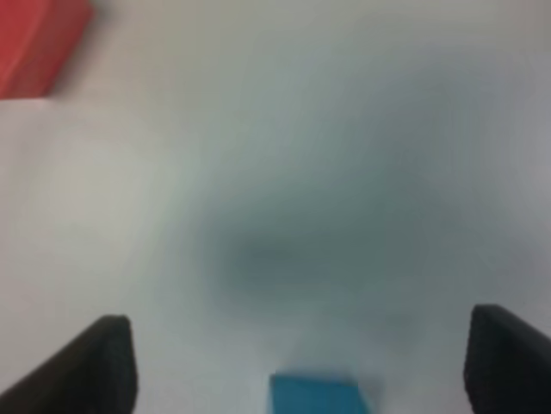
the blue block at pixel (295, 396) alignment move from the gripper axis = 0 inches right; 3 inches down
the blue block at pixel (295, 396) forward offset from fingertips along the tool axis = 3 inches
